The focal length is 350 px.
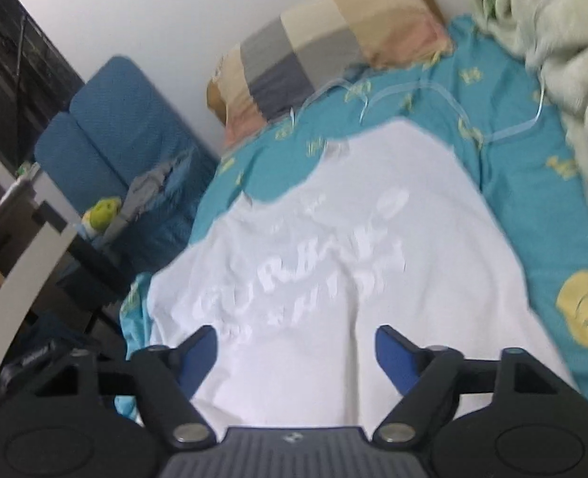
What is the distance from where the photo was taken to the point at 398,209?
37.3cm

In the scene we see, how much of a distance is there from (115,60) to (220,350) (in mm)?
1293

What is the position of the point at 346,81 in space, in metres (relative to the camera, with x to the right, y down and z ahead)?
(0.133, -0.406, 0.833)

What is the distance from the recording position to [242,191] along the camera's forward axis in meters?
0.72

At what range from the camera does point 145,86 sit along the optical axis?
122.3 centimetres

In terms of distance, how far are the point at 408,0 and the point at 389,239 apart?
2.800 ft

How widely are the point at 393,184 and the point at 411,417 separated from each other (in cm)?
37.7

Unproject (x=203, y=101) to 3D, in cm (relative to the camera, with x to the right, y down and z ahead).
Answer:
(-35.7, -54.5, 128.6)

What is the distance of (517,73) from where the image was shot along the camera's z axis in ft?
1.56

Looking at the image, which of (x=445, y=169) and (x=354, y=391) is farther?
(x=445, y=169)

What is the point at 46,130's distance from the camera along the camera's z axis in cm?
123.3

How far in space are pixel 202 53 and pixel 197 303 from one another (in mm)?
1042

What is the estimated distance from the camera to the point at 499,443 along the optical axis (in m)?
0.05

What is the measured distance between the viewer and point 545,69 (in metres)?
0.32

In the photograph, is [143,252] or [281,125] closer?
[281,125]

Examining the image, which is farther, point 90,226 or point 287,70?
point 90,226

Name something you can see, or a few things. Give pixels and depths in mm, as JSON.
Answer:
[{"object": "chest", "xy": [337, 258], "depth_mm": 393}]

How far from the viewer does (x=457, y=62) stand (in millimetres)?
624
